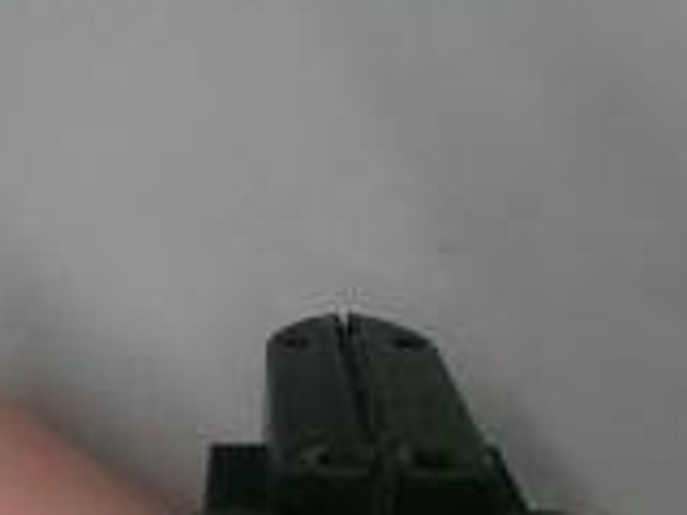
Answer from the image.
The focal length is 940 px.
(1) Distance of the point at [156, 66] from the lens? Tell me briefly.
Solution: I'd say 0.143 metres.
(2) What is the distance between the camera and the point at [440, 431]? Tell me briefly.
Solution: It's roughly 0.079 metres from the lens.
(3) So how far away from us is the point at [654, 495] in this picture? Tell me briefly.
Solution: Roughly 0.119 metres.
